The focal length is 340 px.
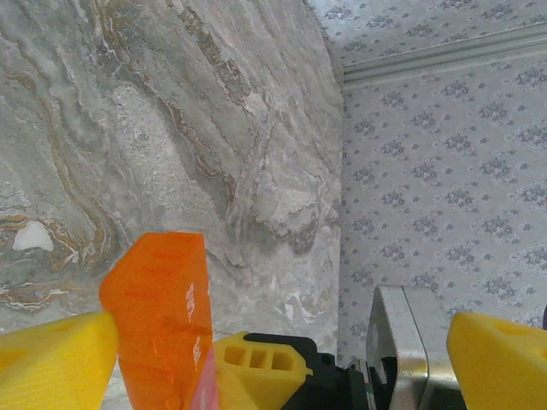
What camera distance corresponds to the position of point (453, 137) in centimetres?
69.6

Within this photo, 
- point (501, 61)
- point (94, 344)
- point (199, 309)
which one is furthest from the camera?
point (501, 61)

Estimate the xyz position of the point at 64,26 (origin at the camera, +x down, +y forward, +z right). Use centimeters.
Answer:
(-11.6, 21.4, -13.8)

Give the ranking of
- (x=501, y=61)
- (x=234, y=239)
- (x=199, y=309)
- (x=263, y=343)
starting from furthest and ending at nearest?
1. (x=501, y=61)
2. (x=234, y=239)
3. (x=263, y=343)
4. (x=199, y=309)

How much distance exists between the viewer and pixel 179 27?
0.999ft

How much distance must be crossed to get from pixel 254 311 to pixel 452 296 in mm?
454

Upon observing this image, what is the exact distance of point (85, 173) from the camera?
22.6 cm

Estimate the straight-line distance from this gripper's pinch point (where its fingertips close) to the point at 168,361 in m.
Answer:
0.037

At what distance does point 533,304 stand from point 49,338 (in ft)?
2.464

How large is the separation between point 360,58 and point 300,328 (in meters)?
0.598

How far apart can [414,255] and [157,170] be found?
0.588m

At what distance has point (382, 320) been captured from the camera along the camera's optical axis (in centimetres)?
12.6

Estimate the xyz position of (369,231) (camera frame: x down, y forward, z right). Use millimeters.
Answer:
(57, 750, 206)

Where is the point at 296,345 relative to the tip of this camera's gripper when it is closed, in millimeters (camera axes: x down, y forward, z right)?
(37, 80, 8)

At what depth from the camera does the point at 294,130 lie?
1.699 feet

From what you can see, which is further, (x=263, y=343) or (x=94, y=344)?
(x=263, y=343)

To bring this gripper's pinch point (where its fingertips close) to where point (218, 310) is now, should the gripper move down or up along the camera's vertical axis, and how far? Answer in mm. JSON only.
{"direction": "down", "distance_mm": 74}

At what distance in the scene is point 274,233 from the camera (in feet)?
1.505

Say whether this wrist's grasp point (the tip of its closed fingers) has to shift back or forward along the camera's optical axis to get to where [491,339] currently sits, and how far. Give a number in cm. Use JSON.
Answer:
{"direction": "back", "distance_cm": 1.7}

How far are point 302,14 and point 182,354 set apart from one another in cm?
58.0

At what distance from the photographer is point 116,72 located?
0.812 feet

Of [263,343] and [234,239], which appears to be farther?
[234,239]

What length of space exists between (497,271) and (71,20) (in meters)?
0.733

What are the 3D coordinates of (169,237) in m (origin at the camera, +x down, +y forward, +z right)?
(0.011, 0.118, -0.038)

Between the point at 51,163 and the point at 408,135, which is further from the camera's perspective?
the point at 408,135

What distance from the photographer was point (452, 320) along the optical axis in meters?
0.092

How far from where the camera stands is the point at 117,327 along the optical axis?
9.4 centimetres
